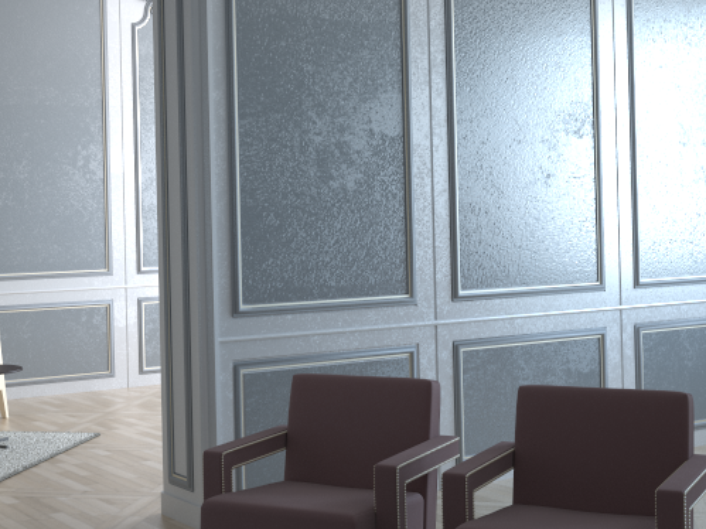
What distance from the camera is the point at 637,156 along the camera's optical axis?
18.4 ft

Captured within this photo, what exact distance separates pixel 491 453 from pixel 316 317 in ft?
4.83

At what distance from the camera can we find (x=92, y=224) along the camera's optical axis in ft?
26.3

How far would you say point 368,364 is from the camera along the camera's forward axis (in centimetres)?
480

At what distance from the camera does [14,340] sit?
305 inches

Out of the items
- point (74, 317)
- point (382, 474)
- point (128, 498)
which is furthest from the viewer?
point (74, 317)

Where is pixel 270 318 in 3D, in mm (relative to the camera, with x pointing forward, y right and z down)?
(4552, -299, 197)

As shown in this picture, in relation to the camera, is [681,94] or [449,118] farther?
[681,94]

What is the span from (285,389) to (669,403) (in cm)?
172

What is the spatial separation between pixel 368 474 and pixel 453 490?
1.80 feet

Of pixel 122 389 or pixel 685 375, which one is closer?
pixel 685 375

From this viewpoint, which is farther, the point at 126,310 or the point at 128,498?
the point at 126,310

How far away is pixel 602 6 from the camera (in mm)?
5481

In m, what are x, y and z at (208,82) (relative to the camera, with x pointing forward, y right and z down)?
(4.37, -0.51, -0.64)

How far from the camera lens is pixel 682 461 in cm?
320

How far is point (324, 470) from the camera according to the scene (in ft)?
11.9

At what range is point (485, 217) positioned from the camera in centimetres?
512

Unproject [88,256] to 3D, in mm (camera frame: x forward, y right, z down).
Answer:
(8009, -1704, -50)

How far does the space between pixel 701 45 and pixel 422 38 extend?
163cm

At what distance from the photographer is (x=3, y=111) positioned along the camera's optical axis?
301 inches

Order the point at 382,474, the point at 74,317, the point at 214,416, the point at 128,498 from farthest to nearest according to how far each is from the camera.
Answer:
the point at 74,317 → the point at 128,498 → the point at 214,416 → the point at 382,474

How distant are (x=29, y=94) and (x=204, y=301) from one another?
152 inches

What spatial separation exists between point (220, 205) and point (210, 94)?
1.30ft
